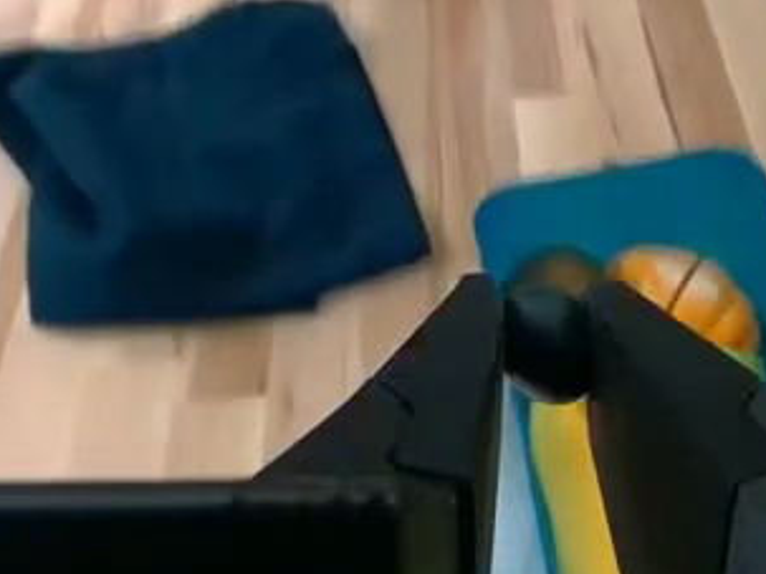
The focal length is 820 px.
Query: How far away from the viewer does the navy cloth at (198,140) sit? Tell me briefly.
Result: The navy cloth at (198,140) sits 18.3 in from the camera.
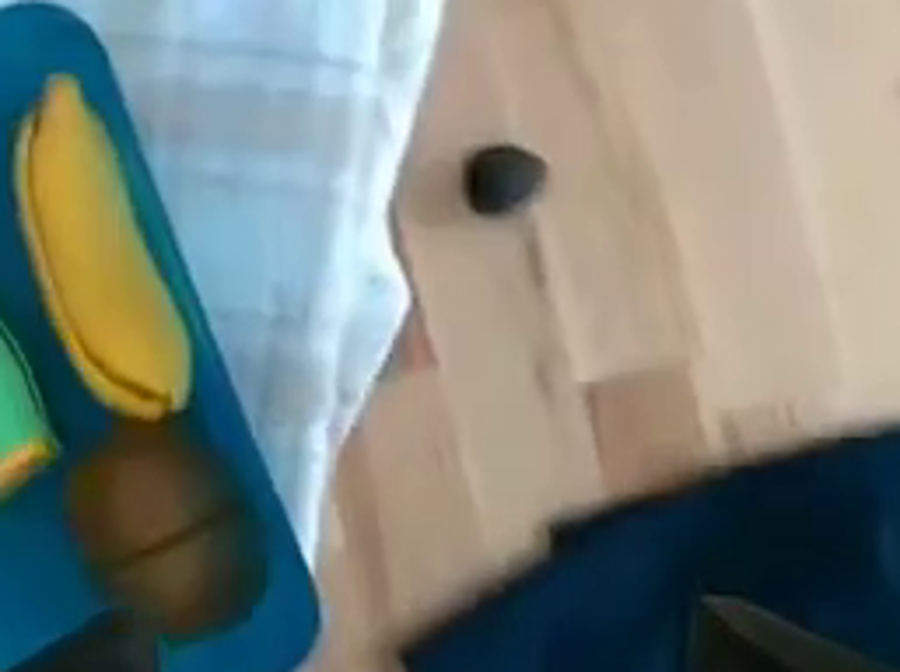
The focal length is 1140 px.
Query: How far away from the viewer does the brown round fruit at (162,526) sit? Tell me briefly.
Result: The brown round fruit at (162,526) sits 12.0 in from the camera.
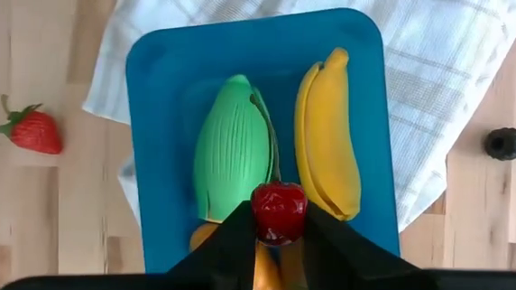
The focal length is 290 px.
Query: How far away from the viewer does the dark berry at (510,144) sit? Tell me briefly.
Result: The dark berry at (510,144) sits 7.7 in from the camera.
